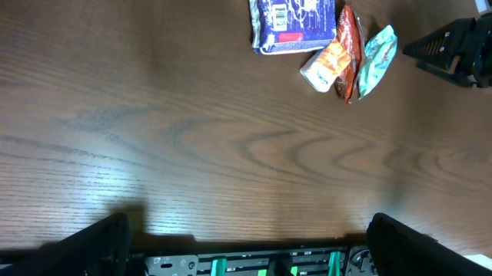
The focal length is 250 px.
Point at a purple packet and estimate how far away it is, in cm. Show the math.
Pixel: (294, 24)
Opposite edges: (253, 27), (335, 27)
Apparent size = 335 − 253 = 82 px
True size ≈ 12.4 cm
Depth = focal length × true size / apparent size = 250 × 12.4 / 82 = 37.8 cm
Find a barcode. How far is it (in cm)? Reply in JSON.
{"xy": [277, 22], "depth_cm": 33.8}
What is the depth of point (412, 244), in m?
0.07
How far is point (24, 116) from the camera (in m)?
0.28
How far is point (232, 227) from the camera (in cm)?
41.0
